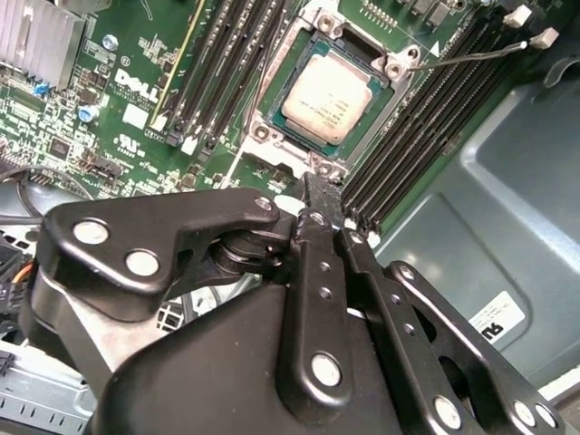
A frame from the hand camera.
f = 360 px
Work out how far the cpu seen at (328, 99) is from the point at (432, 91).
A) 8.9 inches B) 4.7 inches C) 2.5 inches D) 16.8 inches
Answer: C
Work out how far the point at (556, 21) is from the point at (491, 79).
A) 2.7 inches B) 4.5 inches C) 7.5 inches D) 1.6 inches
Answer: D
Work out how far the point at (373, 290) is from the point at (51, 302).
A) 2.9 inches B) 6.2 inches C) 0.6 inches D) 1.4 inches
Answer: A
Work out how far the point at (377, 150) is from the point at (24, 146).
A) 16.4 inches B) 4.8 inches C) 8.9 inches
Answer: C
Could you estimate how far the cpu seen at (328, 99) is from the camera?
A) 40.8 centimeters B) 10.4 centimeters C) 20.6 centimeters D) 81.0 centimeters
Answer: C
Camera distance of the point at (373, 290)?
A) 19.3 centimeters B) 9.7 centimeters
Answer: B
